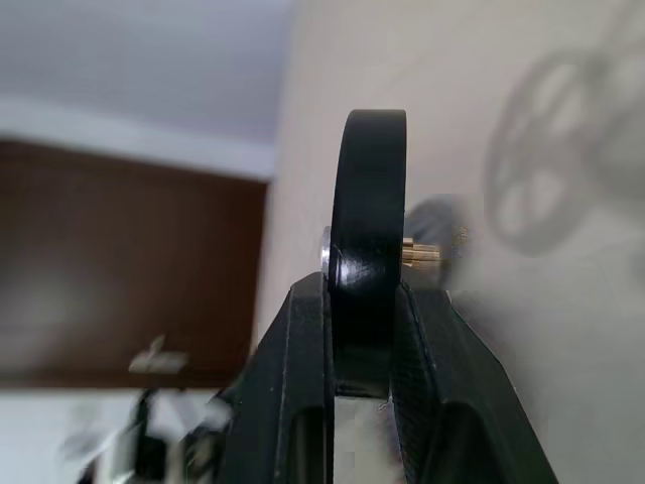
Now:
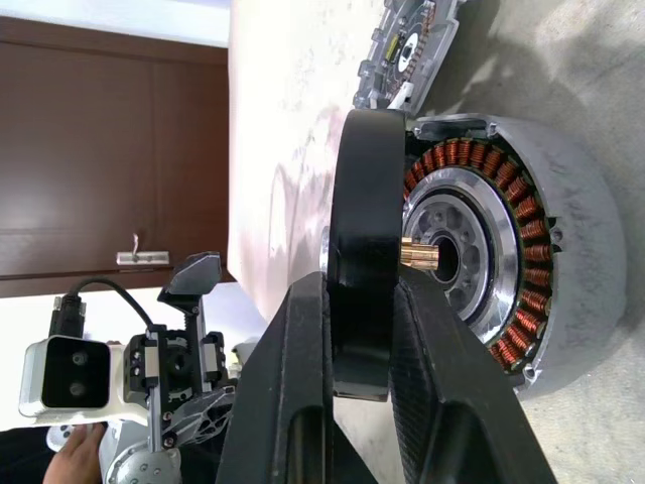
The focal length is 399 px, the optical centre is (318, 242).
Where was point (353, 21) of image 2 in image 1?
hidden
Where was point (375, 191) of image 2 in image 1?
moved
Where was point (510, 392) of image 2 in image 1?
on the gripper
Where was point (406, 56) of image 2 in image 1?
hidden
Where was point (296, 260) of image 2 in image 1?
hidden
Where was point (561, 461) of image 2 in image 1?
out of view
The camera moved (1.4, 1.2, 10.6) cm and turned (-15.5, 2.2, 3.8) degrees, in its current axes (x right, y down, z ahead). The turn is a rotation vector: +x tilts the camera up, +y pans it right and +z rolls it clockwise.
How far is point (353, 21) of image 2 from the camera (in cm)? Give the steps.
In image 1: hidden, so can't triangulate
Estimated depth ≈ 25.6 cm
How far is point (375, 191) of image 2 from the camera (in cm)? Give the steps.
In image 1: it moved, so can't triangulate
Estimated depth ≈ 8.5 cm
